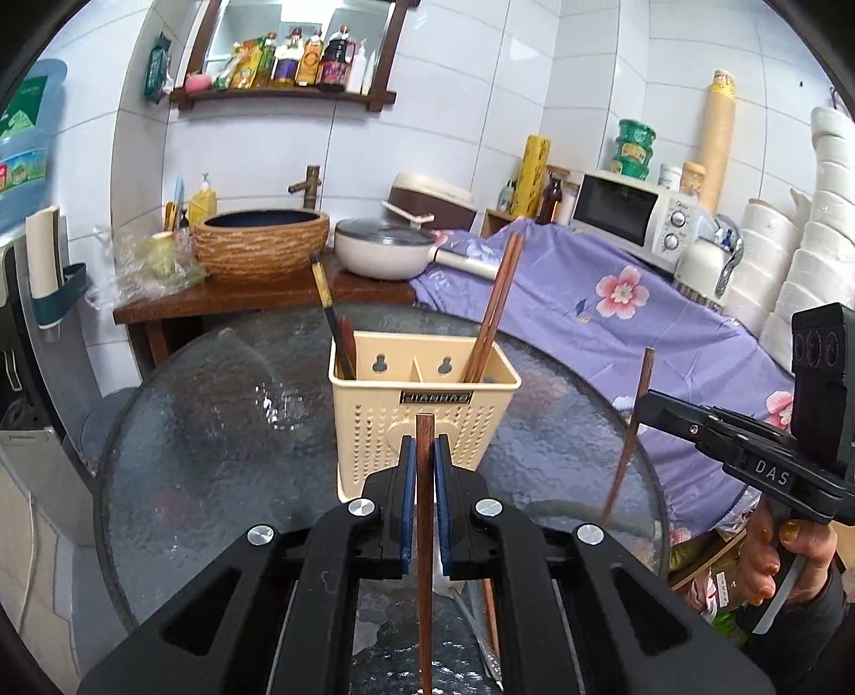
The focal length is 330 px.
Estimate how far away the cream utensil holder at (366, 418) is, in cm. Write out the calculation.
Physical size ≈ 13.2 cm
Edges: (335, 417), (508, 403)
Apparent size = √((508 − 335)² + (417 − 403)²) = 174 px
Depth = focal length × physical size ÷ apparent size = 330 × 13.2 ÷ 174 = 25.0 cm
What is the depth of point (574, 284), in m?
0.903
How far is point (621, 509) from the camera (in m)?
0.330
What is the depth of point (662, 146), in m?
0.856
